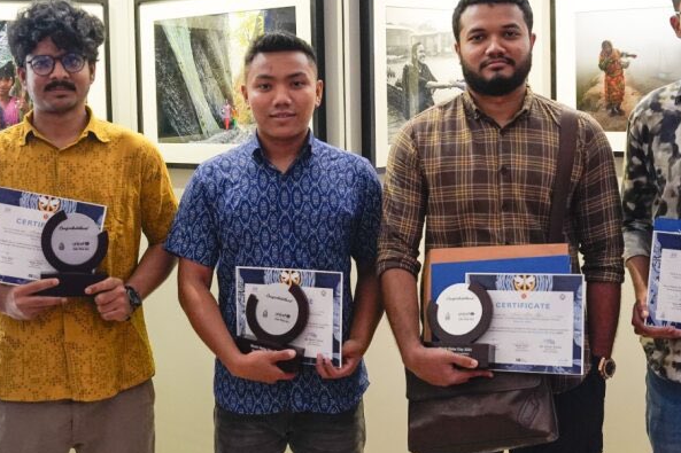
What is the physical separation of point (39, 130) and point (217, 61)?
1.19 meters

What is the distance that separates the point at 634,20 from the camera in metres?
4.05

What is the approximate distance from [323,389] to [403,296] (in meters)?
0.33

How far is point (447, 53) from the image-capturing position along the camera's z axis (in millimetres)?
3876

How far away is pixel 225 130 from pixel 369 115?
592 mm

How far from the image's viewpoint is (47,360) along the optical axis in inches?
106

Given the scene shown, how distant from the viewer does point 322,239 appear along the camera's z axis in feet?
8.49

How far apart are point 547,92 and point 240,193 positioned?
2101mm

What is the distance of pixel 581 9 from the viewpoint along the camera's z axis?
13.6 feet

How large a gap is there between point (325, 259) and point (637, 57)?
2068 mm

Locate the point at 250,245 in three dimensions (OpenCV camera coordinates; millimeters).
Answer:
(-235, 50, 2586)

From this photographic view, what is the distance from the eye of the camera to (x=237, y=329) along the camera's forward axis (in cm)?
257

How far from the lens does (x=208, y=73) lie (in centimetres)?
382

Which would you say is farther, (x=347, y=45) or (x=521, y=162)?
(x=347, y=45)

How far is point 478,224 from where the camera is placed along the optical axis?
8.26ft

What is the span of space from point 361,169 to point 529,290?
0.57 m

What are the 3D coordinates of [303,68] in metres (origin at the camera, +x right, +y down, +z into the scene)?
(-0.10, -0.42, 2.58)

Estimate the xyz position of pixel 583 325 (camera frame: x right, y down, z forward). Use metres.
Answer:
(0.59, 0.24, 2.45)

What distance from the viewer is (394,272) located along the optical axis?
8.38 feet

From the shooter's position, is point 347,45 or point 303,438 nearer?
point 303,438

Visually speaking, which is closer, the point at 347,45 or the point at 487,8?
the point at 487,8
